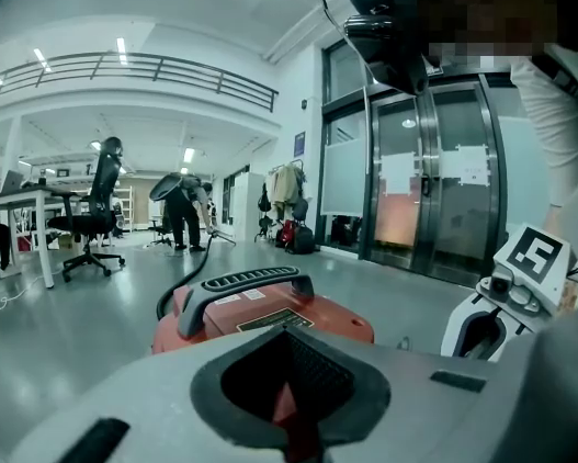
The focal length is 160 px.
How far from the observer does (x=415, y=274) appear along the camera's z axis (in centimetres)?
169.5

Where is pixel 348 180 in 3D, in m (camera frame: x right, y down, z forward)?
(0.983, -0.857, 2.645)

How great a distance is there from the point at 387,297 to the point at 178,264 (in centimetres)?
193.7

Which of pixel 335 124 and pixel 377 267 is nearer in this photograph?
pixel 377 267

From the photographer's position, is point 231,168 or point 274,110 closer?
point 274,110

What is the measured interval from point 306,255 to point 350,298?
1435mm

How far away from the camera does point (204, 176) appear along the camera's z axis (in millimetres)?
6241

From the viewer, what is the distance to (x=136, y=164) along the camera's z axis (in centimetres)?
470.8

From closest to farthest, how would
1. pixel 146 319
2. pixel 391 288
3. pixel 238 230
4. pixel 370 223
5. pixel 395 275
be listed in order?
pixel 146 319 < pixel 391 288 < pixel 395 275 < pixel 370 223 < pixel 238 230

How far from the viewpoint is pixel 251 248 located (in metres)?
2.74

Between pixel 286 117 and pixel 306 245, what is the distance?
2835 mm

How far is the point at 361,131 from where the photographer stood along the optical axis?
242.3cm

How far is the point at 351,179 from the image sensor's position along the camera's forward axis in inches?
102.40

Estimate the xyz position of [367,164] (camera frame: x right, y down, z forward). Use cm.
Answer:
(115.4, -100.0, 224.3)

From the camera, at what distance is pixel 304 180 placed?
285.9cm

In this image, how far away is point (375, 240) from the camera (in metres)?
2.27

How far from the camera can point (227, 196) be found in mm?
6217

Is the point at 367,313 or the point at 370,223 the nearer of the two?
the point at 367,313

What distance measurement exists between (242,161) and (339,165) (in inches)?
137.37

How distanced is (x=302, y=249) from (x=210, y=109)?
3.09 m

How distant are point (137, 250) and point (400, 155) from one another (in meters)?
3.91

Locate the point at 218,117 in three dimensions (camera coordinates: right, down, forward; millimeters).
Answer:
(-1304, -2187, 2698)

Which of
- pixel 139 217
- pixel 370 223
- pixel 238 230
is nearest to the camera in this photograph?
pixel 370 223
